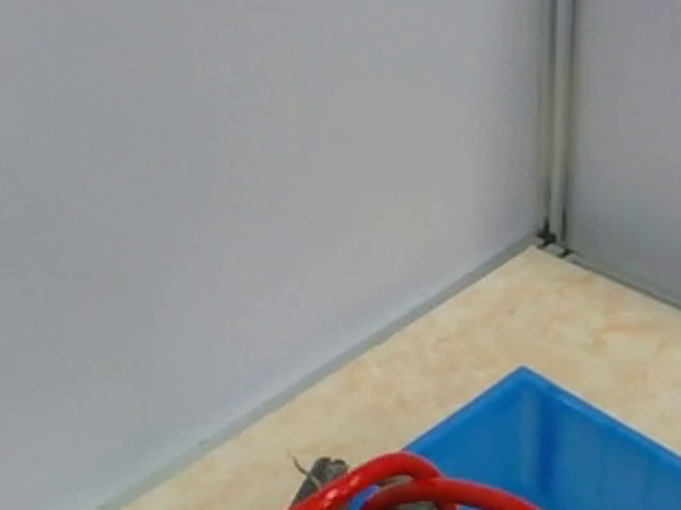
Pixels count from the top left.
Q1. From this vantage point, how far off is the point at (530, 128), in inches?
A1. 40.2

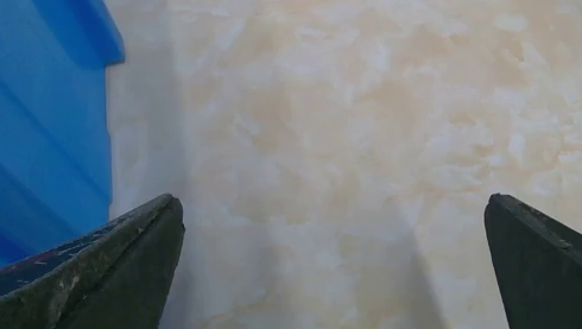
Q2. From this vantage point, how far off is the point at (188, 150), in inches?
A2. 9.8

